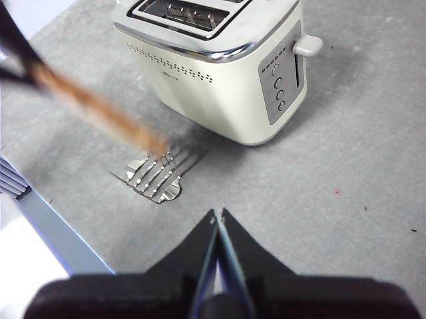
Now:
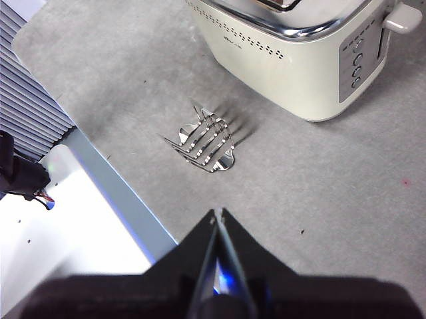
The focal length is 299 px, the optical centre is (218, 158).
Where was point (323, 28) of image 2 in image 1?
[241, 50]
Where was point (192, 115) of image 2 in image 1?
[139, 152]
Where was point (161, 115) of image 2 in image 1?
[108, 155]
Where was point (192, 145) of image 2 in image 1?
[139, 180]
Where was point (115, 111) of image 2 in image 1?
[61, 156]
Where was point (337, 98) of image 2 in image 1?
[267, 120]
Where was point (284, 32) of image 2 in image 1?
[210, 56]
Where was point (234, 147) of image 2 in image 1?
[180, 177]
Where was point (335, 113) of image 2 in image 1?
[268, 135]
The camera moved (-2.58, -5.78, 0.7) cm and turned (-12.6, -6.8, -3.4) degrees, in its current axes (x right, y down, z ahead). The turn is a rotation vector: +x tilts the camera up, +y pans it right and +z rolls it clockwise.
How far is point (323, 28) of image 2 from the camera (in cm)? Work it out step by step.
Same point in image 1: (241, 50)
Lens distortion: small
With the camera's turn undone = (241, 50) rotated by (12.6, 6.8, 3.4) degrees = (292, -32)
Shift in y = -32 - 28 = -60 px
Pixels from centre = -32 - 158 = -190 px
Depth = (focal length × move down - pixels from centre × move ahead) / shift = (299 × (-5.78) - (-190) × 0.7) / (-60) = (-1728.22 - (-133)) / (-60) = -1595.22 / (-60) = 26.6 cm
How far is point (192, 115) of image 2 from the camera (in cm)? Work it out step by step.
Same point in image 1: (139, 152)
Lens distortion: small
With the camera's turn undone = (139, 152) rotated by (12.6, 6.8, 3.4) degrees = (177, 82)
Shift in y = 82 - 115 = -33 px
Pixels from centre = 82 - 158 = -76 px
Depth = (focal length × move down - pixels from centre × move ahead) / shift = (299 × (-5.78) - (-76) × 0.7) / (-33) = (-1728.22 - (-53.2)) / (-33) = -1675.02 / (-33) = 50.8 cm
